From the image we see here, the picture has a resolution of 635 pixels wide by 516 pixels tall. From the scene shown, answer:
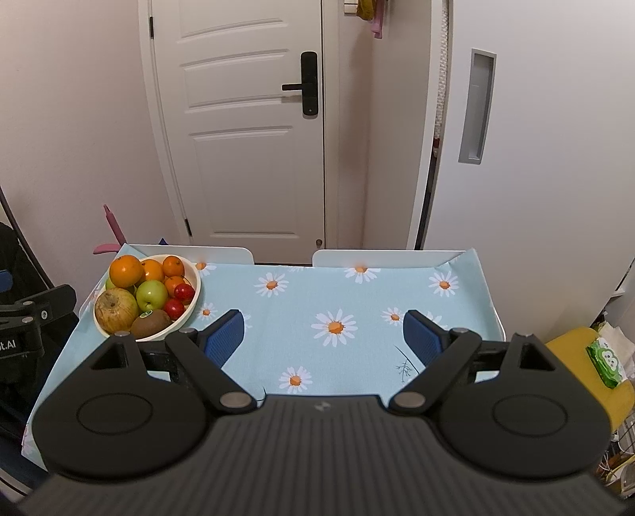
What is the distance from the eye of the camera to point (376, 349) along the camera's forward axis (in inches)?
15.01

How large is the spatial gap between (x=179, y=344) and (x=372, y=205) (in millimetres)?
1093

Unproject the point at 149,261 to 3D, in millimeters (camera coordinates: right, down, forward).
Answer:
(-293, 32, 450)

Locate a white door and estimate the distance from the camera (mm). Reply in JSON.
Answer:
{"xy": [246, 131], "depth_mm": 1237}

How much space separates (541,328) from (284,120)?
1.28 metres

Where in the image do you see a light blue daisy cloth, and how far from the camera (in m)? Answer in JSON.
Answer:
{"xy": [337, 294], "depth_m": 0.466}

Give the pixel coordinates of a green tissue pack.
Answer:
(605, 359)

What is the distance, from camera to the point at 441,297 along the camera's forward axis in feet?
1.47

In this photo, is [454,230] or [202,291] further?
[454,230]

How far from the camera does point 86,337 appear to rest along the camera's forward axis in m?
0.36

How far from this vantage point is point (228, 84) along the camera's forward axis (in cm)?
111.0

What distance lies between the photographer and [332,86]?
1103 millimetres

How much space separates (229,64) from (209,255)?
3.181 ft

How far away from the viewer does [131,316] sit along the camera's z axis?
0.36 metres

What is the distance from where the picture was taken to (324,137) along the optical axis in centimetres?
124.1

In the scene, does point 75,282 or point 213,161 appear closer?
point 75,282

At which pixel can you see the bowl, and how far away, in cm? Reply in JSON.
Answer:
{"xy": [195, 278], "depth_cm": 45.5}

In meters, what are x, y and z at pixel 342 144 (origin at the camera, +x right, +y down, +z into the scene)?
(0.097, -0.434, 1.256)

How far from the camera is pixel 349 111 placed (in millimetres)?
1165

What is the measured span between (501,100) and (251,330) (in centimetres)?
54.7

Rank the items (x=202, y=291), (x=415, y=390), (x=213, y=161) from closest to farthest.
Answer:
(x=415, y=390), (x=202, y=291), (x=213, y=161)
